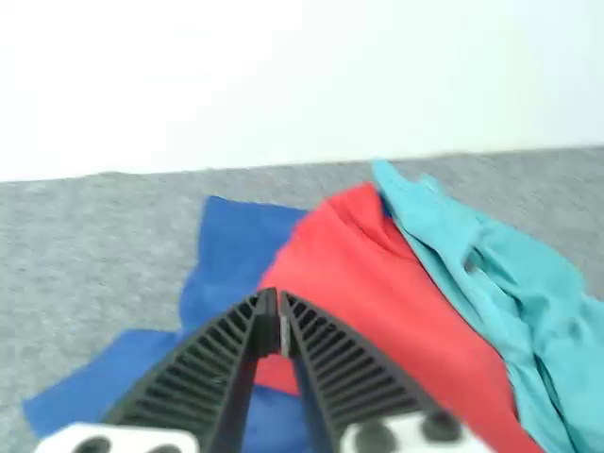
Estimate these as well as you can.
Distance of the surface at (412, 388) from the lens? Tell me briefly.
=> 87 millimeters.
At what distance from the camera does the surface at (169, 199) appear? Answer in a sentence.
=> It's roughly 449 millimeters from the lens.
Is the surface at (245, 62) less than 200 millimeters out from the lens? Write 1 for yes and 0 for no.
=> 0
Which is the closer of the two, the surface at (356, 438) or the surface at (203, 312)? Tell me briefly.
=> The surface at (356, 438).
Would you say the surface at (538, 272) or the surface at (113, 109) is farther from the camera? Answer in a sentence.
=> The surface at (113, 109) is farther.
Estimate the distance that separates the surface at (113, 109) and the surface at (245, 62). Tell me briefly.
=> ~138 millimeters
